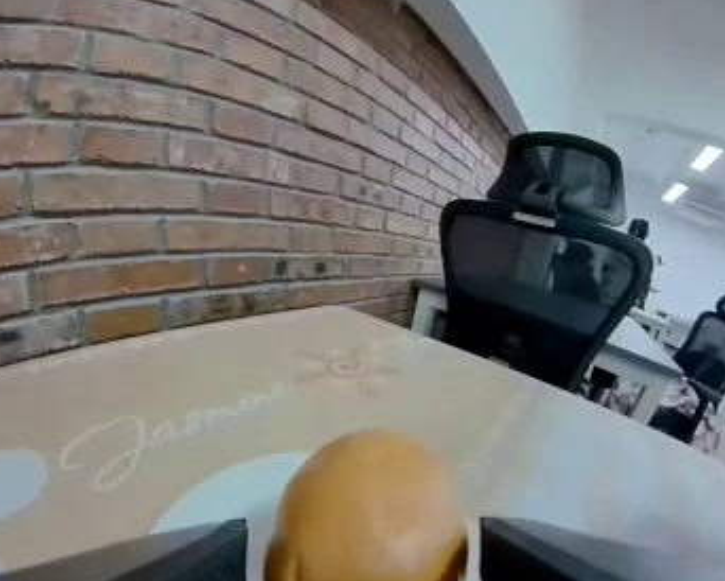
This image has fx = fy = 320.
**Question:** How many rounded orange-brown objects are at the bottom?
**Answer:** Just one

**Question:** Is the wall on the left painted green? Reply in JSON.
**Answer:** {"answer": "no"}

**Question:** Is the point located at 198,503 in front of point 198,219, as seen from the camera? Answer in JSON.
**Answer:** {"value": true}

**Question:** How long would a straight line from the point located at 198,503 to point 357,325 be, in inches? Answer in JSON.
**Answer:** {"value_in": 13.8}

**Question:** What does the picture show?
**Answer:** A gripper's view of a rounded orange-brown object over a beige table with cursive writing on it, with a brick wall and black mesh office chairs behind.

